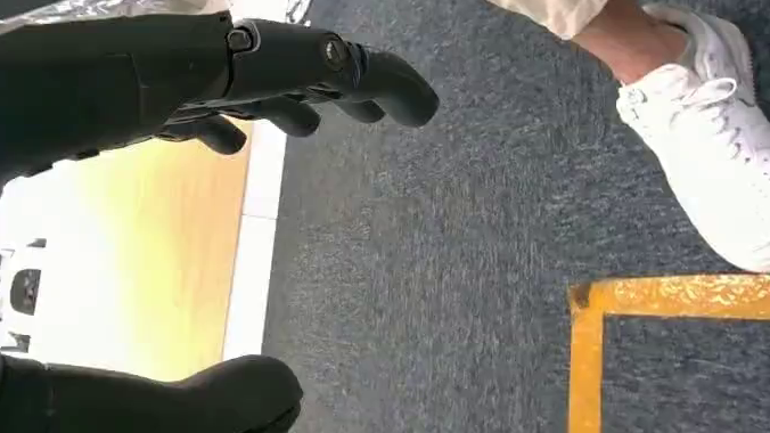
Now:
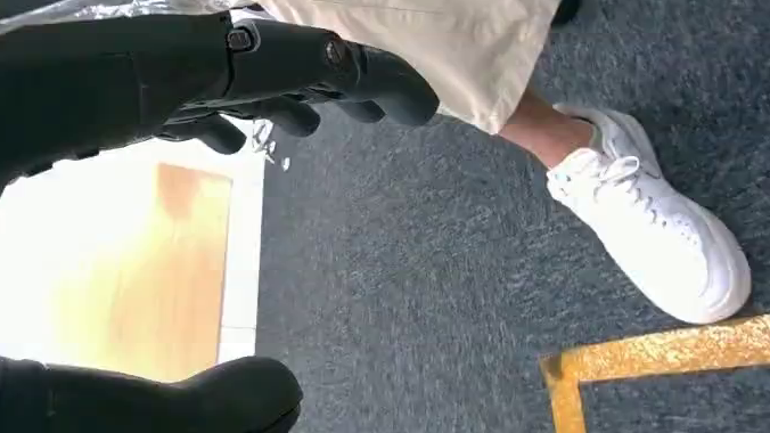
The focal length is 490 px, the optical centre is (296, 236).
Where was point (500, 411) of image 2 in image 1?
[516, 331]
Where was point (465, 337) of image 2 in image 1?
[491, 253]
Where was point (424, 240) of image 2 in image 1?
[461, 147]
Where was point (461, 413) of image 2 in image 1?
[476, 326]
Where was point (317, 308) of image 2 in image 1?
[340, 206]
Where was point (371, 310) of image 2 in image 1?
[396, 215]
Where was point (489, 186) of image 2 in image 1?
[543, 95]
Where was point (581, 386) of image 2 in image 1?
[606, 318]
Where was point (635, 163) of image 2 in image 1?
[730, 87]
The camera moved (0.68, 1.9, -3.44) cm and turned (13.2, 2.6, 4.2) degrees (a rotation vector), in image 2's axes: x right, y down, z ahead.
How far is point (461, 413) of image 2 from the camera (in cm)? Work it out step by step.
In image 1: (476, 326)
Lens distortion: small
Corrected for the turn = (476, 326) rotated by (-13.2, -2.6, -4.2) degrees = (473, 434)
Parallax in y = 434 − 413 = 21 px
Pixels from centre = 434 − 236 = 198 px
Depth = (focal length × move down − pixels from centre × move ahead) ÷ parallax = (490 × 1.9 − 198 × (-3.44)) ÷ 21 = (931 − (-681.12)) ÷ 21 = 1612.12 ÷ 21 = 76.8 cm
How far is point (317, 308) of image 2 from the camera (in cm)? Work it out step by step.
In image 1: (340, 206)
Lens distortion: small
Corrected for the turn = (340, 206) rotated by (-13.2, -2.6, -4.2) degrees = (320, 317)
Parallax in y = 317 − 308 = 9 px, too small to triangulate
Depth ≈ 127.7 cm
